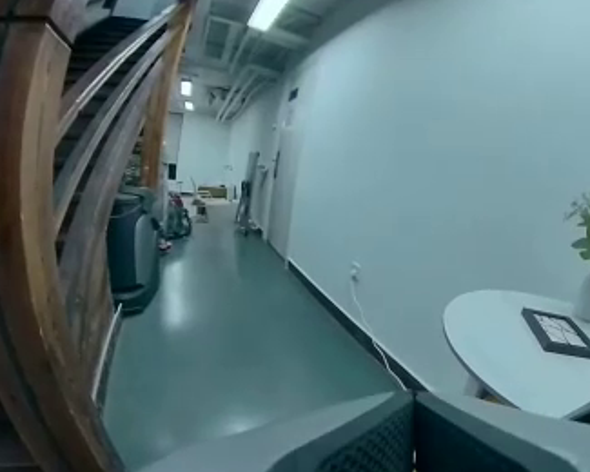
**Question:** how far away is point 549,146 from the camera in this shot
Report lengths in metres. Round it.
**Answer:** 0.57 m.

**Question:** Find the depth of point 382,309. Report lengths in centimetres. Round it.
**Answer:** 134 cm.

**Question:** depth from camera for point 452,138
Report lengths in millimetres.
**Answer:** 956 mm.

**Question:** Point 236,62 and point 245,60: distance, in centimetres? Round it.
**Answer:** 13 cm.

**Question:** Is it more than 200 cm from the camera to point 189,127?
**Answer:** Yes.

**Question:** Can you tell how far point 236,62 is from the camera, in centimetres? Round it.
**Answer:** 360 cm.

